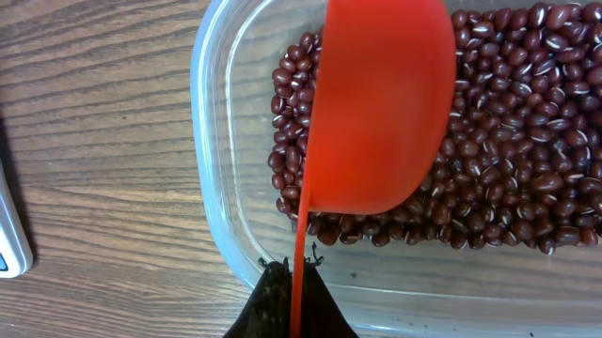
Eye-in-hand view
Input: Compare point (522, 170) with point (202, 266): which one is closer to the camera?
A: point (522, 170)
B: point (202, 266)
Output: A: point (522, 170)
Input: From the camera's point of view, how much farther is point (64, 199) than point (422, 297)?
A: 35 mm
B: 16 mm
C: 24 mm
D: 51 mm
Output: A: 35 mm
Input: Point (403, 254) is how far from the camera?
A: 109 mm
B: 251 mm
C: 166 mm
Output: C: 166 mm
Input: Tell me the distance from the viewpoint to point (408, 208).
A: 57 mm
B: 267 mm
C: 26 mm
D: 123 mm
Output: D: 123 mm
Input: Taking depth into account, what's the distance between point (203, 279) and point (408, 208)?
A: 68 mm
B: 139 mm
C: 284 mm
D: 33 mm
Output: B: 139 mm
